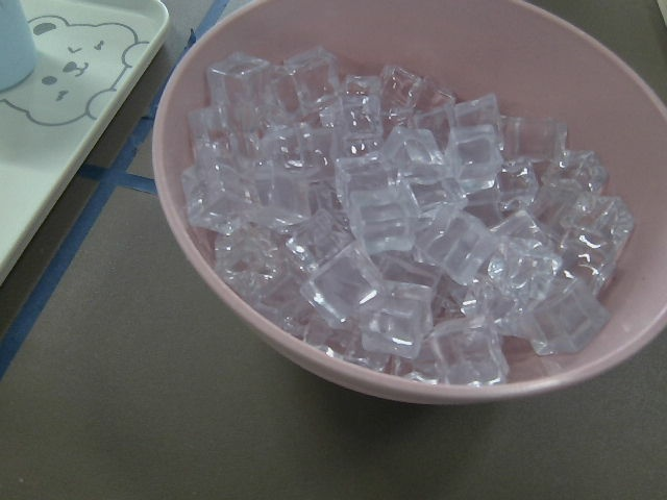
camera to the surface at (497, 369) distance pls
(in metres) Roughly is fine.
0.17
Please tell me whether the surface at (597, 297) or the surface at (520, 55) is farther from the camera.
surface at (520, 55)
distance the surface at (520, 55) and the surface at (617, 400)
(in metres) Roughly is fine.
0.17
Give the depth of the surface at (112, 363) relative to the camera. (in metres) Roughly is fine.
0.22
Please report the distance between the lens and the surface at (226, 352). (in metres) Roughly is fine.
0.23
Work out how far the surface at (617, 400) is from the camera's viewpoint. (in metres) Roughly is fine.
0.23
